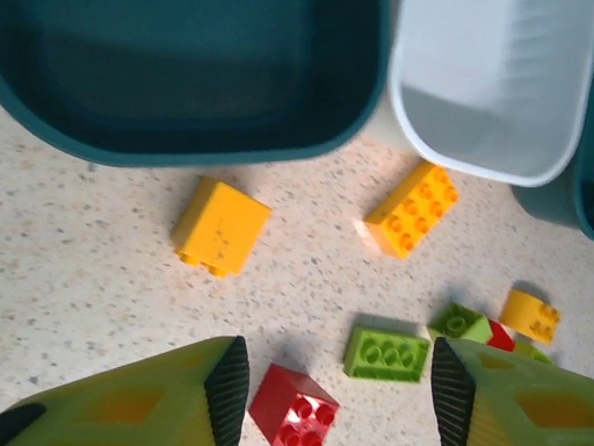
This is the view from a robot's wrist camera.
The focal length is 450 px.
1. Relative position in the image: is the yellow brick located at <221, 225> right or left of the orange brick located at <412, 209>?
left
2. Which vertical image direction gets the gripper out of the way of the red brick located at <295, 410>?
up
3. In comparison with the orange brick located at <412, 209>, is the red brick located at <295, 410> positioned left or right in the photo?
left
